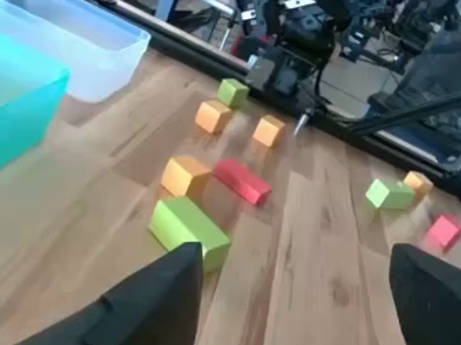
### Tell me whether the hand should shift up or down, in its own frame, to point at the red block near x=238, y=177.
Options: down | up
down

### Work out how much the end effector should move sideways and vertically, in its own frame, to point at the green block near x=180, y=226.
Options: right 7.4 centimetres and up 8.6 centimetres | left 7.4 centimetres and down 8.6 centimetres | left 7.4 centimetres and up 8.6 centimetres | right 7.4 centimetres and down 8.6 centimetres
left 7.4 centimetres and down 8.6 centimetres

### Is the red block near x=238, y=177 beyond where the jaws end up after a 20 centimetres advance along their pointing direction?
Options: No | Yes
Yes

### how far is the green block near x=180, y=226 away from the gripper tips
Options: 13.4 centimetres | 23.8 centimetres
23.8 centimetres

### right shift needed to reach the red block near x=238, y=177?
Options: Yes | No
No

